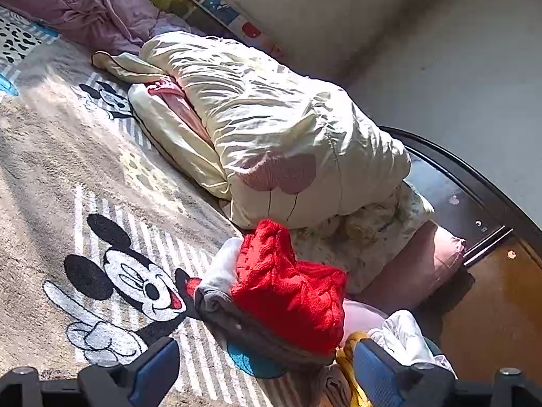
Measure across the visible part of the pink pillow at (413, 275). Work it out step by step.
True span ≈ 14.4 cm
Endpoints: (395, 257), (432, 294)
Span in pixels = √((432 - 395)² + (294 - 257)²) = 52 px
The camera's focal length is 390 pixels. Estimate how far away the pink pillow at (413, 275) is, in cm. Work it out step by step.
Depth = focal length × true span / span in pixels = 390 × 14.4 / 52 = 108.0 cm
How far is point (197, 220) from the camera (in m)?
0.712
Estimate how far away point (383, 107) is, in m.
1.591
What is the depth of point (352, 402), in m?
0.549
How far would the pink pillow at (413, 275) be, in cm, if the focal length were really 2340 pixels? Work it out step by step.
Depth = focal length × true span / span in pixels = 2340 × 14.4 / 52 = 648.0 cm
